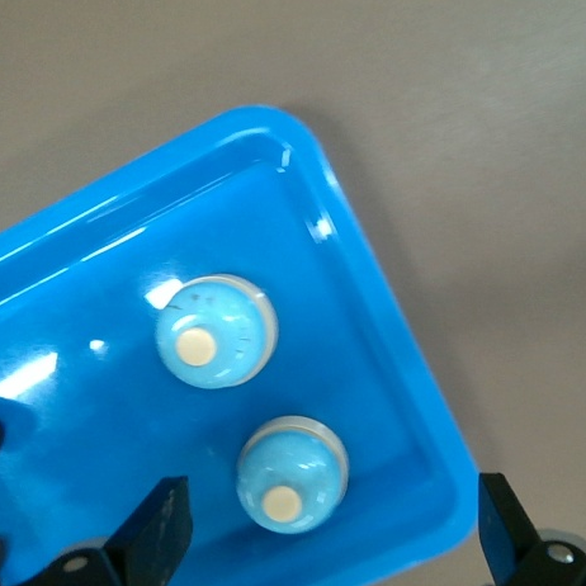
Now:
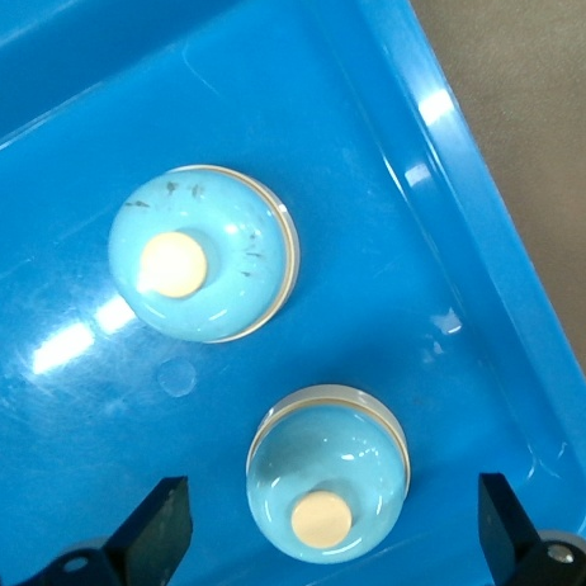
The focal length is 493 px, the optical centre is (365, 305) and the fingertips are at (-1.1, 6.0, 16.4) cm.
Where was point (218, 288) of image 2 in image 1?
[222, 359]
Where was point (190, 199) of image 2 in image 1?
[206, 306]
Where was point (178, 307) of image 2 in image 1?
[197, 370]
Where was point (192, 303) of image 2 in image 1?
[205, 368]
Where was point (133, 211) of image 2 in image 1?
[172, 311]
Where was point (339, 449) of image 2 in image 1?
[297, 460]
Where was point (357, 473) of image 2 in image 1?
[307, 476]
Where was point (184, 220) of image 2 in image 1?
[202, 318]
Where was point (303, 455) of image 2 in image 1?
[274, 463]
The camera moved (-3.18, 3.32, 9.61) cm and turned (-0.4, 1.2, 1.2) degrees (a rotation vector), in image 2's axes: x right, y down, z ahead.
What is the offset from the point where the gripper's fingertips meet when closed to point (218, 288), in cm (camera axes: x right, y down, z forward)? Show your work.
Same point in image 1: (222, 359)
Lens distortion: small
Corrected for the turn = (222, 359) rotated by (0.4, -1.2, -1.2) degrees = (212, 359)
Disparity in y = 359 - 288 = 71 px
Pixels from centre = 359 - 305 = 54 px
Depth = (focal length * move down - pixels from centre * move ahead) / disparity = (493 * 3.32 - 54 * 9.61) / 71 = (1636.76 - 518.94) / 71 = 1117.82 / 71 = 15.7 cm
Right of the camera = (x - centre x) * depth / focal length = (218 - 365) * 15.7 / 493 = -4.7 cm
Down from the camera = (y - centre y) * depth / focal length = (288 - 305) * 15.7 / 493 = -0.5 cm
From the fingertips = (right, down, depth) - fingertips = (-4.7, -0.5, 15.7) - (-1.1, 6.0, 16.4) = (-3.6, -6.5, -0.7) cm
Is that point where the fingertips would close? no
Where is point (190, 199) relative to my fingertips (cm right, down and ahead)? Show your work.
Same point in image 1: (206, 306)
Lens distortion: small
Corrected for the turn = (206, 306) rotated by (0.4, -1.2, -1.2) degrees = (195, 306)
Disparity in y = 306 - 199 = 107 px
Pixels from centre = 306 - 305 = 1 px
Depth = (focal length * move down - pixels from centre * move ahead) / disparity = (493 * 3.32 - 1 * 9.61) / 107 = (1636.76 - 9.61) / 107 = 1627.15 / 107 = 15.2 cm
Right of the camera = (x - centre x) * depth / focal length = (190 - 365) * 15.2 / 493 = -5.4 cm
Down from the camera = (y - centre y) * depth / focal length = (199 - 305) * 15.2 / 493 = -3.3 cm
From the fingertips = (right, down, depth) - fingertips = (-5.4, -3.3, 15.2) - (-1.1, 6.0, 16.4) = (-4.3, -9.3, -1.2) cm
Is that point where the fingertips would close? no
